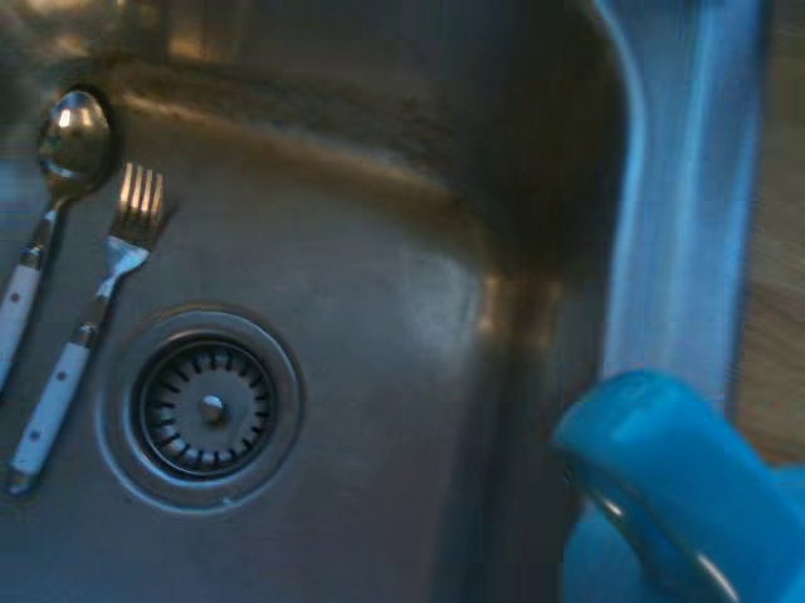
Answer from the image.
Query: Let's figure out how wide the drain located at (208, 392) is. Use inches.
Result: Roughly 3.0 in
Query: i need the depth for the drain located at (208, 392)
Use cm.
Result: Roughly 44.7 cm
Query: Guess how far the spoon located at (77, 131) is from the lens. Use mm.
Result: Roughly 461 mm
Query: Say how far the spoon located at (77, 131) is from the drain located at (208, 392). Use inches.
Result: Roughly 7.0 in
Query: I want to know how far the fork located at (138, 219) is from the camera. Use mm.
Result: Roughly 462 mm
